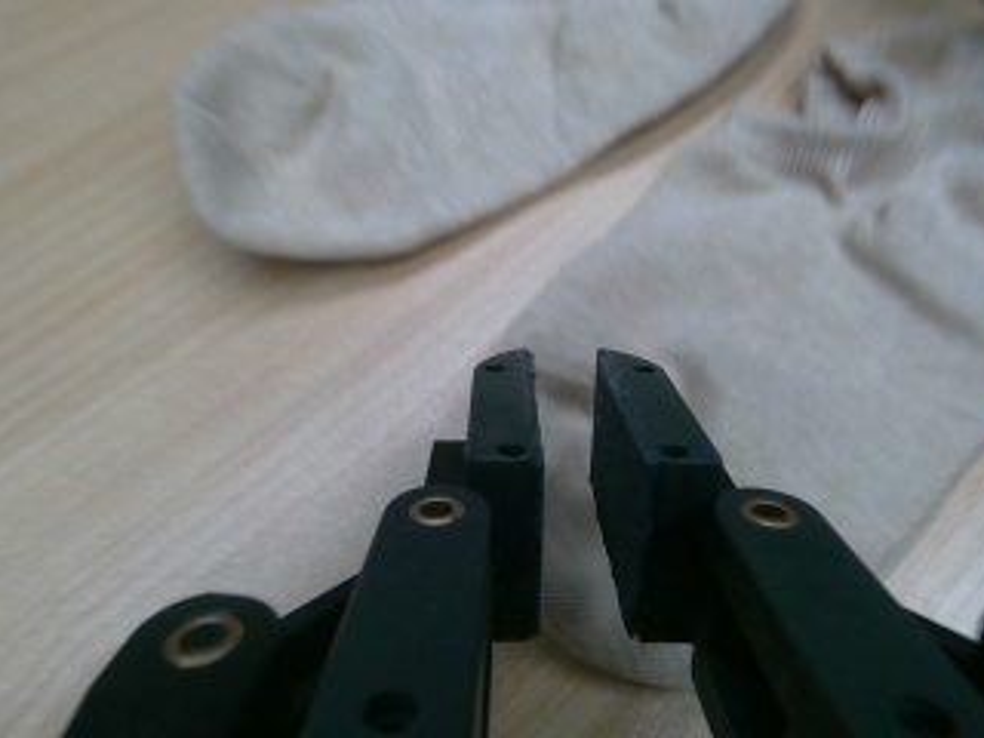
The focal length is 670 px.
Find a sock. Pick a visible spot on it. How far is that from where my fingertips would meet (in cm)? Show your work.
Where the fingertips would meet: pixel (555, 413), depth: about 11.4 cm
Sock: pixel (844, 269), depth: about 14.4 cm
Ahead = object depth - fingertip depth = 14.4 - 11.4 = 3.0 cm
Right of the fingertips: about 6.5 cm
Down from the fingertips: about -2.9 cm
Straight-line distance = sqrt(ahead^2 + right^2 + down^2) = sqrt(3.0^2 + 6.5^2 + (-2.9)^2) = 7.7 cm
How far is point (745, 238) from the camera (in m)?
0.14
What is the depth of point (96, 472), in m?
0.12
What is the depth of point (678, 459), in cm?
7.2
